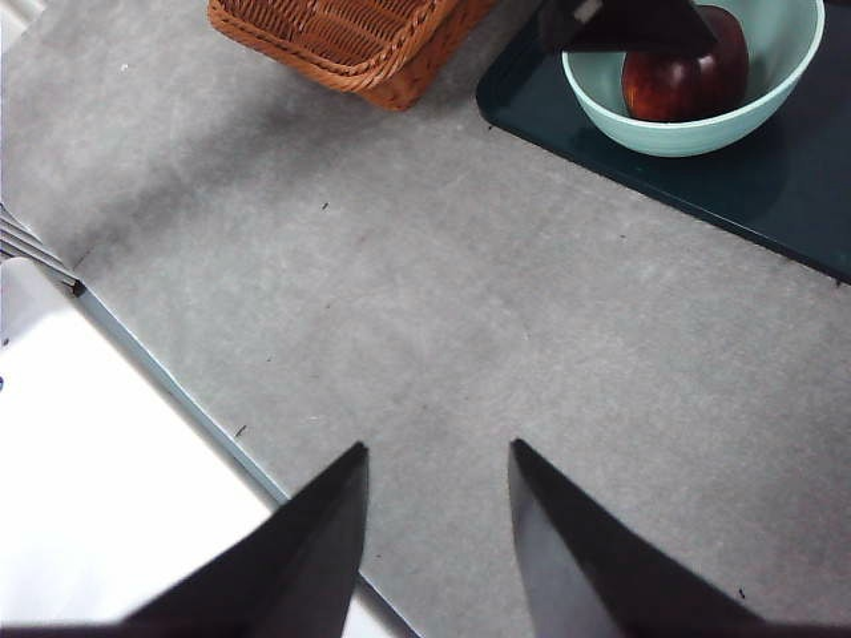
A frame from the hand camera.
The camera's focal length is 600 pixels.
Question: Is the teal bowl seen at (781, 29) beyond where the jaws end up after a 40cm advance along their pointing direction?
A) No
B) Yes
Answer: A) No

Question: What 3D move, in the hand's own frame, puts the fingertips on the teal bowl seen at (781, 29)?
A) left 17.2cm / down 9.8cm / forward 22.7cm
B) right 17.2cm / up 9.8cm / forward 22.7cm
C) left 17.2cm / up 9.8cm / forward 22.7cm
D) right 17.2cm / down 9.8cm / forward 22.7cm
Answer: B) right 17.2cm / up 9.8cm / forward 22.7cm

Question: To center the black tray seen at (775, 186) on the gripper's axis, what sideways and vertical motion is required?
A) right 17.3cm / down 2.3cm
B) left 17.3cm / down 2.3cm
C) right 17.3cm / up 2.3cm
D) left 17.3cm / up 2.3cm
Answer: C) right 17.3cm / up 2.3cm

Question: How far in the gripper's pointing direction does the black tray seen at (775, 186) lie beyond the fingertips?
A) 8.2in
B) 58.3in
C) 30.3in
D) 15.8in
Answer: A) 8.2in

